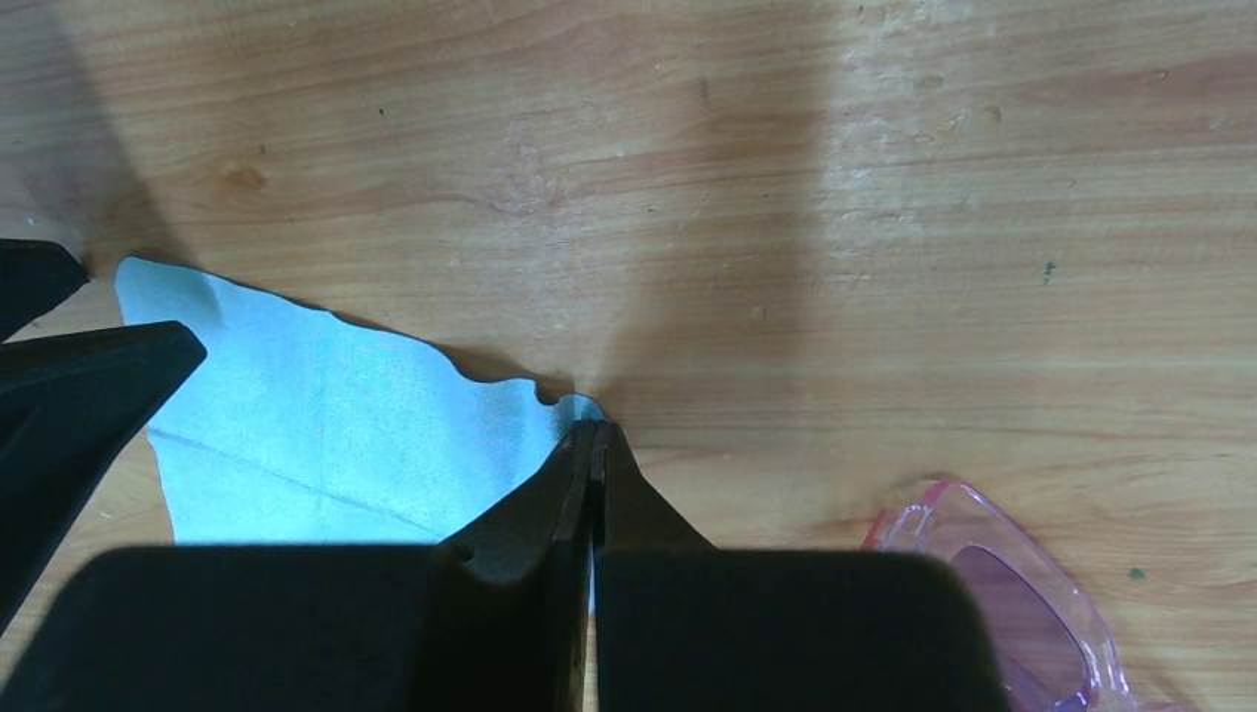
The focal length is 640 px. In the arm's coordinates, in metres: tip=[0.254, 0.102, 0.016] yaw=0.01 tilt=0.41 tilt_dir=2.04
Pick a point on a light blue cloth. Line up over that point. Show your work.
Light blue cloth: at (329, 438)
Where the gripper would land: (599, 431)
Gap right in the picture ≈ -0.073 m
Gap up in the picture ≈ -0.013 m
Picture right, in the arm's axes = (cos(yaw), sin(yaw)) = (cos(0.01), sin(0.01)) = (1.000, 0.010)
Picture up, in the arm's axes = (-sin(yaw), cos(yaw)) = (-0.010, 1.000)
Move = gap right * picture right + gap up * picture up = -0.073 * (1.000, 0.010) + (-0.013) * (-0.010, 1.000) = (-0.073, -0.014) m
New position = tip + move = (0.254, 0.102) + (-0.073, -0.014) = (0.181, 0.088) m
Length of the move = sqrt((-0.073)^2 + (-0.014)^2) = 0.074 m
Lined up to begin with (within 0.02 m)? 0.074 >= 0.02, so no
